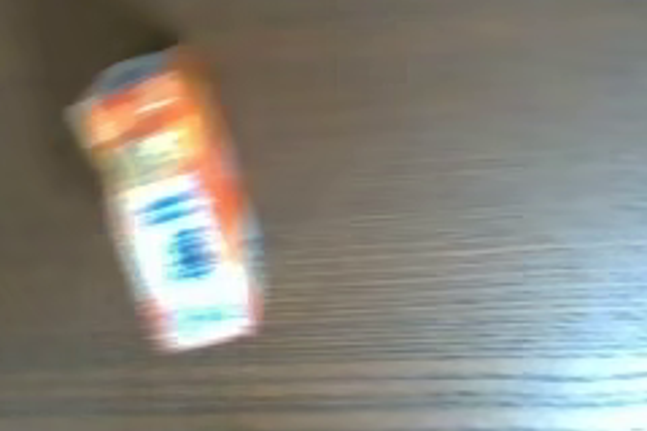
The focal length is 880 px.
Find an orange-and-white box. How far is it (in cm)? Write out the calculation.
Pixel: (146, 119)
Edge pixels: (126, 63), (225, 337)
Apparent size = sqrt((225 - 126)^2 + (337 - 63)^2) = 291 px
True size: about 7.6 cm
Depth = focal length * true size / apparent size = 880 * 7.6 / 291 = 23.0 cm
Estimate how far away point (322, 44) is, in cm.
26.4
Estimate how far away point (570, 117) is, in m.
0.267
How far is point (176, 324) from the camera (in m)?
0.229
